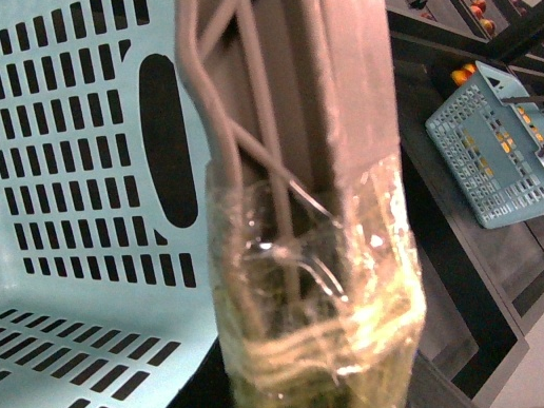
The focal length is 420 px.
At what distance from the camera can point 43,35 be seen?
25.6 centimetres

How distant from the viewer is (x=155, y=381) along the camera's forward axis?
0.22 m

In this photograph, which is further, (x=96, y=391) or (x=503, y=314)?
(x=503, y=314)

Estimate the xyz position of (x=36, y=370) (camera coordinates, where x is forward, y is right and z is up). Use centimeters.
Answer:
(23.7, -13.6, -9.6)

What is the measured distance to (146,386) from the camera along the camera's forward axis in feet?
0.70

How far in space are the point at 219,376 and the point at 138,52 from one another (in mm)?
216

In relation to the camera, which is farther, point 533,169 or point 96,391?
point 533,169

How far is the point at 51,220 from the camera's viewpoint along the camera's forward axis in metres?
0.29

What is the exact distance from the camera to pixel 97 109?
0.847 ft

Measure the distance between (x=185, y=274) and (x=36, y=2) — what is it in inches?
7.54

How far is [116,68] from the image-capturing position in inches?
9.78

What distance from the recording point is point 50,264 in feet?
0.99

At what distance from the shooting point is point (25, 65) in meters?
0.27

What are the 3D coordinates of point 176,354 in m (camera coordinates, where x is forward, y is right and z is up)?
(0.235, -0.054, -0.085)

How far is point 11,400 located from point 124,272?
0.10 m

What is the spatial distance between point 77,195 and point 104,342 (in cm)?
9.7

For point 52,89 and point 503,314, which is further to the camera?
point 503,314

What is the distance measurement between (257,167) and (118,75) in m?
0.22

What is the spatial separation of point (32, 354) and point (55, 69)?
178 mm

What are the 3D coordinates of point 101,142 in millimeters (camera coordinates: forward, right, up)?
(263, -108, 39)

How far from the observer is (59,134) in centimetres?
27.1
